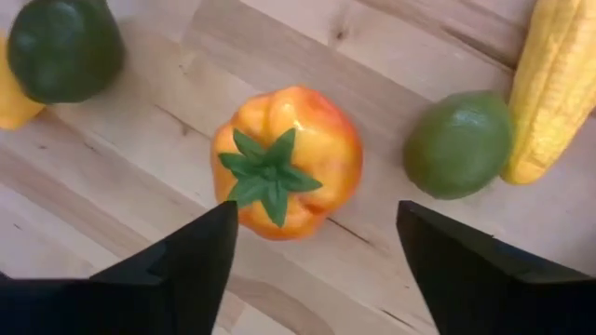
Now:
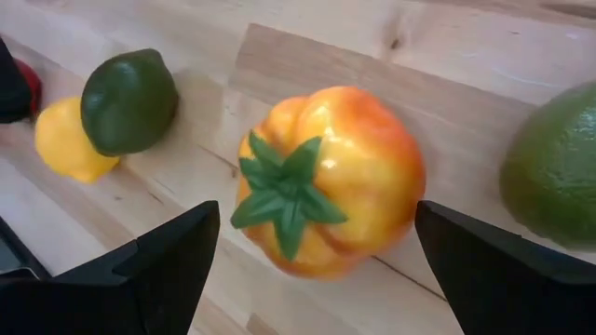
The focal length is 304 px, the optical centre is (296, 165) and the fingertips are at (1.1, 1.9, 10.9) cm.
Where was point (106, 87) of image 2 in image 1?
[45, 30]
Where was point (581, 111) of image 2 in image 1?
[456, 113]
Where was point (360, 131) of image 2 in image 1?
[318, 121]
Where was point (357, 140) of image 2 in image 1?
[317, 128]
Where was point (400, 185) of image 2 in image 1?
[349, 157]
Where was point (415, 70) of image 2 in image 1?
[354, 60]
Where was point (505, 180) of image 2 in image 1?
[406, 152]
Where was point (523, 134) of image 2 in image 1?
[421, 122]
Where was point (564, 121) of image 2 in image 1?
[446, 118]
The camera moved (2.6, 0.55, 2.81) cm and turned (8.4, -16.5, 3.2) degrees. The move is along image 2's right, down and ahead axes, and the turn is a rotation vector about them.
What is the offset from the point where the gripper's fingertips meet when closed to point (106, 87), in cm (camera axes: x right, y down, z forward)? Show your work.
Same point in image 1: (45, 30)
Lens distortion: small
With the camera's turn undone = (45, 30) rotated by (-8.4, 16.5, -3.2) degrees = (169, 106)
Disparity in x = 169 - 106 = 63 px
Pixels from centre = 169 - 296 = -127 px
Depth = (focal length * move right - pixels from centre * move ahead) / disparity = (304 * 2.6 - (-127) * 2.81) / 63 = (790.4 - (-356.87)) / 63 = 1147.27 / 63 = 18.2 cm
Right of the camera: about -11.5 cm
Down from the camera: about -4.7 cm
From the fingertips = (right, down, depth) - fingertips = (-11.5, -4.7, 18.2) - (1.1, 1.9, 10.9) = (-12.6, -6.6, 7.3) cm
Would the fingertips close on that exact spot? no
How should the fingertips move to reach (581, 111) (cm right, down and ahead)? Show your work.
Same point in image 1: (456, 113)
Lens distortion: small
With the camera's turn undone = (456, 113) rotated by (-8.4, 16.5, -3.2) degrees = (584, 138)
Disparity in y = 138 - 111 = 27 px
Pixels from centre = 138 - 165 = -27 px
Depth = (focal length * move down - pixels from centre * move ahead) / disparity = (304 * 0.55 - (-27) * 2.81) / 27 = (167.2 - (-75.87)) / 27 = 243.07 / 27 = 9.0 cm
Right of the camera: about 8.6 cm
Down from the camera: about -1.6 cm
From the fingertips = (right, down, depth) - fingertips = (8.6, -1.6, 9.0) - (1.1, 1.9, 10.9) = (7.5, -3.5, -1.9) cm
Would the fingertips close on that exact spot? no
